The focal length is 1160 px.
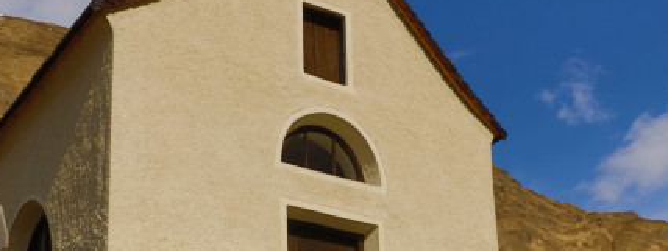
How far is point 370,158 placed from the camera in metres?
15.6

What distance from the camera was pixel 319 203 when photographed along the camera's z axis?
14797 mm

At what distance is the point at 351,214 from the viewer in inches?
591

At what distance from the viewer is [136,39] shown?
550 inches

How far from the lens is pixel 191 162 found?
45.2 ft

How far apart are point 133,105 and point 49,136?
2.12 metres

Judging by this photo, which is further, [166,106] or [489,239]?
[489,239]

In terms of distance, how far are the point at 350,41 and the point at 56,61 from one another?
4.02 meters

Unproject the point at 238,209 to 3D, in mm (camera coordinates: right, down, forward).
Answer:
(-1149, 1009, 13908)

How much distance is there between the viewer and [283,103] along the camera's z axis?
49.2 ft

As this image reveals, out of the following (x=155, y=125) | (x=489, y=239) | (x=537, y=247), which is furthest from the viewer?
(x=537, y=247)

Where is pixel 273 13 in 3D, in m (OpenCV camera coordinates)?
(-0.81, -1.51, 15.53)

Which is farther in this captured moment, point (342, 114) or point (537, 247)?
point (537, 247)

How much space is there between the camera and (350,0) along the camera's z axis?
54.7ft

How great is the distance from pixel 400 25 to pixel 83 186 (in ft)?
18.5

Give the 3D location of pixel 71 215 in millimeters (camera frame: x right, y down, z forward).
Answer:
(-3117, 1072, 13822)

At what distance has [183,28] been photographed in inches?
570

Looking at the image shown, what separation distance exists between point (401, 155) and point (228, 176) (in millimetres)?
2946

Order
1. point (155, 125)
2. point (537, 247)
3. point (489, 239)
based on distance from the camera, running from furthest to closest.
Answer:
1. point (537, 247)
2. point (489, 239)
3. point (155, 125)

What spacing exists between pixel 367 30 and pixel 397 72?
2.44 feet

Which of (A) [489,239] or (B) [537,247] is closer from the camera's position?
(A) [489,239]

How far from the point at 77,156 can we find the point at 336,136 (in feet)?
11.9

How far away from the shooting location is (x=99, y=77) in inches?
548
